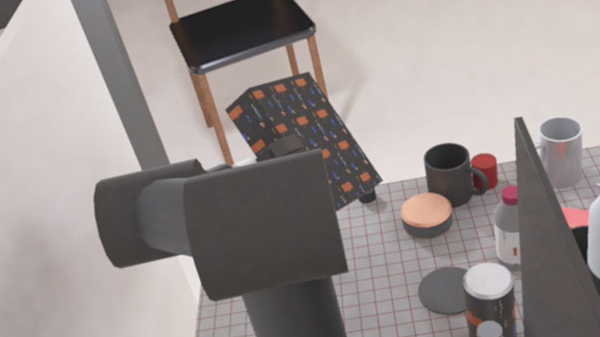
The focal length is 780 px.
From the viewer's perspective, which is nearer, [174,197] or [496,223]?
[174,197]

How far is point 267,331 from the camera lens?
685 millimetres

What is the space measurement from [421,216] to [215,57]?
1.378m

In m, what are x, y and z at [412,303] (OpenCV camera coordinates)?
(0.172, 0.205, 1.177)

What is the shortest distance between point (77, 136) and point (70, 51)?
0.134 m

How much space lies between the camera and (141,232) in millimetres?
859

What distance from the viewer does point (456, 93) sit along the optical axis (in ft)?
9.445

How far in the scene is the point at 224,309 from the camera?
4.102 feet

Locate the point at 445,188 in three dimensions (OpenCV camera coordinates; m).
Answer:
(0.245, 0.033, 1.302)

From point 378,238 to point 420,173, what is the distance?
4.192 feet

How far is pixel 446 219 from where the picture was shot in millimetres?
1265

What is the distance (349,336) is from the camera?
115.2cm

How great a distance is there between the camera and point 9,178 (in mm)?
907

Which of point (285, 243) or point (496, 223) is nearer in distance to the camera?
point (285, 243)

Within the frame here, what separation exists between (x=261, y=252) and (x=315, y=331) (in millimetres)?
116

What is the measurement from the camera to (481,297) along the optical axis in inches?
39.48
